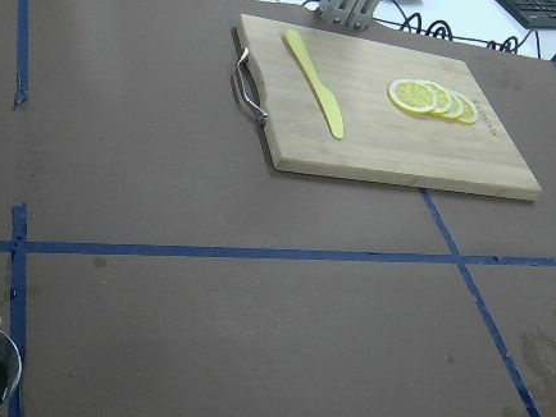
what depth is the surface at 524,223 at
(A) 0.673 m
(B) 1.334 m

(A) 0.673 m

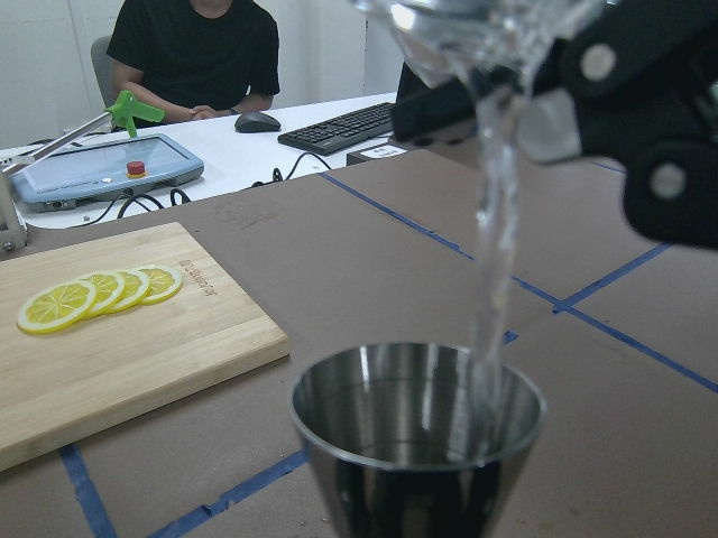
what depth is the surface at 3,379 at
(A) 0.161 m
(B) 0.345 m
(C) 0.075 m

(B) 0.345 m

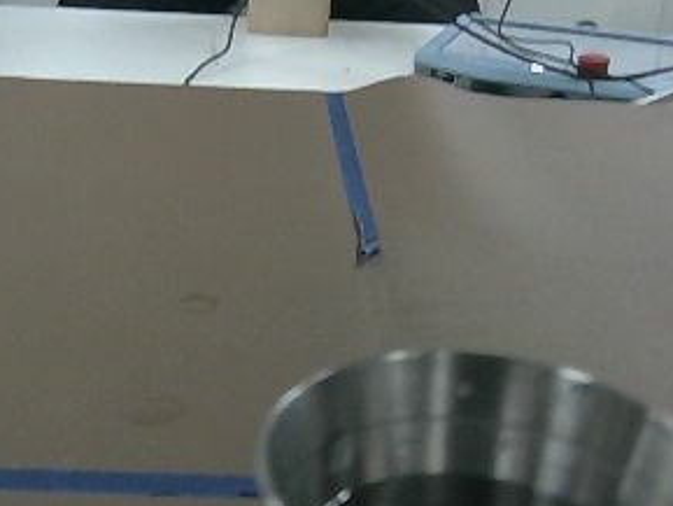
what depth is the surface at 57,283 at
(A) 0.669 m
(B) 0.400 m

(B) 0.400 m

